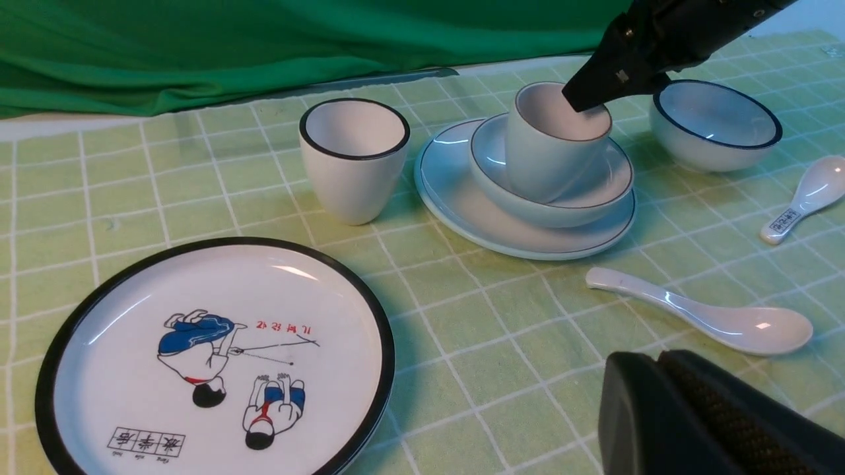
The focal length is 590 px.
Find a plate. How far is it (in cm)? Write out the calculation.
Pixel: (218, 367)
Opposite edges: (45, 356), (394, 356)
Apparent size = 394 - 45 = 349 px
Actual size: about 18.9 cm
Distance from the camera = focal length * actual size / apparent size = 590 * 18.9 / 349 = 32.0 cm
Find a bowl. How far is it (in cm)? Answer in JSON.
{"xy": [743, 129], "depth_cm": 54.8}
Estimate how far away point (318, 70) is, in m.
0.573
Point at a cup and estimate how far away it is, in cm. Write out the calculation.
Pixel: (353, 129)
Opposite edges: (354, 98), (354, 225)
Apparent size = 225 - 98 = 127 px
Actual size: about 9.2 cm
Distance from the camera = focal length * actual size / apparent size = 590 * 9.2 / 127 = 42.7 cm
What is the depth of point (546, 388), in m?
0.367
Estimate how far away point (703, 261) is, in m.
0.469
